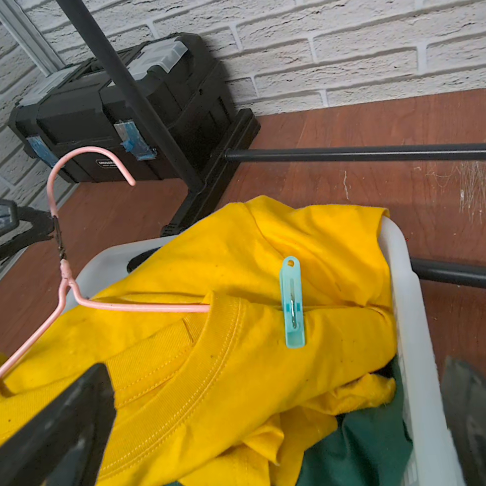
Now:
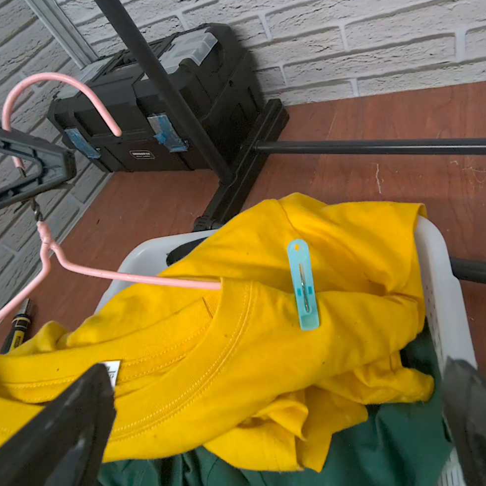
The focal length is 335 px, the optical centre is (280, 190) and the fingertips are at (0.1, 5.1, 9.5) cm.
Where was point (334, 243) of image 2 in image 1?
[304, 251]
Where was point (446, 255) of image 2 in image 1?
[406, 256]
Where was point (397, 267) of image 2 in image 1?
[370, 277]
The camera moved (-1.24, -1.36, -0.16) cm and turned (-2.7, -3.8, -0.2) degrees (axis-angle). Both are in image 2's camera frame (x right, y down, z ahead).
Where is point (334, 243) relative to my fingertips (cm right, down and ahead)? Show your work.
Match in image 1: (304, 251)
Lens distortion: small
Without the rotation = (304, 251) rotated by (2.7, 3.8, 0.2) degrees = (326, 235)
Parallax in x = 326 - 334 = -8 px, too small to triangulate
Estimated depth ≈ 28.7 cm
Right of the camera ≈ 4.6 cm
Down from the camera ≈ 4.2 cm
Offset = (right, down, depth) - fingertips = (4.6, 4.2, 28.7) - (0.1, 5.1, 9.5) = (4.5, -0.9, 19.2) cm
Between the fingers? no
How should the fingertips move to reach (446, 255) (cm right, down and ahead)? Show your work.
Match in image 1: (406, 256)
Lens distortion: small
Without the rotation = (406, 256) rotated by (2.7, 3.8, 0.2) degrees = (431, 242)
Parallax in x = 431 - 446 = -15 px
Pixels from centre = 431 - 280 = 151 px
Depth = (focal length * move right - pixels from centre * move ahead) / parallax = (335 * (-1.24) - 151 * (-0.16)) / (-15) = (-415.4 - (-24.16)) / (-15) = -391.24 / (-15) = 26.1 cm
Right of the camera ≈ 12.9 cm
Down from the camera ≈ 4.8 cm
Offset = (right, down, depth) - fingertips = (12.9, 4.8, 26.1) - (0.1, 5.1, 9.5) = (12.8, -0.3, 16.6) cm
Between the fingers? no
